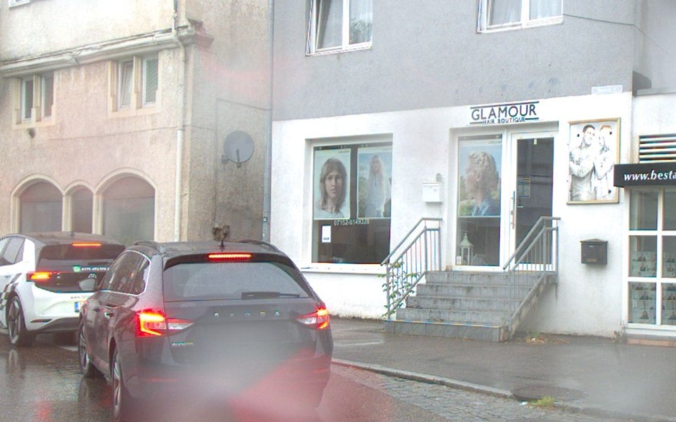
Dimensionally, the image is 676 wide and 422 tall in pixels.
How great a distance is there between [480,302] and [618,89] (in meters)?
3.82

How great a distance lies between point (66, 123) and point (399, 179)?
1048 cm

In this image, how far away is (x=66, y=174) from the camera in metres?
25.3

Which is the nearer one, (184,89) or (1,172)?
(184,89)

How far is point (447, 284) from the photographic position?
54.4 feet

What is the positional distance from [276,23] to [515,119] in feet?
19.1

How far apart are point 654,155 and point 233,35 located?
1103 centimetres

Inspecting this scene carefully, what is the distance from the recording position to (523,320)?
1614 cm

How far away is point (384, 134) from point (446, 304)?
12.8ft

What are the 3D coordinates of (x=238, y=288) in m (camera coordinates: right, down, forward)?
(-0.79, 0.59, 8.27)

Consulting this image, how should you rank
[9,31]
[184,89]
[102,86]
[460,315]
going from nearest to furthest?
[460,315], [184,89], [102,86], [9,31]

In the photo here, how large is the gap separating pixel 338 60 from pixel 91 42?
298 inches

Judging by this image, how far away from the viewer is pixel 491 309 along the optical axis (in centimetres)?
1554

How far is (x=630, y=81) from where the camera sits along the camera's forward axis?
15542 millimetres

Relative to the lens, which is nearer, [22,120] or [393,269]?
[393,269]

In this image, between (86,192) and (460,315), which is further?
(86,192)

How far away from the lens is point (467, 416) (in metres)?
9.01

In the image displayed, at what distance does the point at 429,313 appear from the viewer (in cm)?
1600

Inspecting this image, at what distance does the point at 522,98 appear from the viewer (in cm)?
1675

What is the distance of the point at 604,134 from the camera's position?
1574 cm

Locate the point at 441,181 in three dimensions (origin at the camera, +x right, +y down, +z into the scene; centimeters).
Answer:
(180, -49, 1769)

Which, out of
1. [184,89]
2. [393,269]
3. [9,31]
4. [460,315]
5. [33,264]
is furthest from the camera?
[9,31]

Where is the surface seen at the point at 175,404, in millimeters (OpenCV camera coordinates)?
(-1258, 1438, 8048)
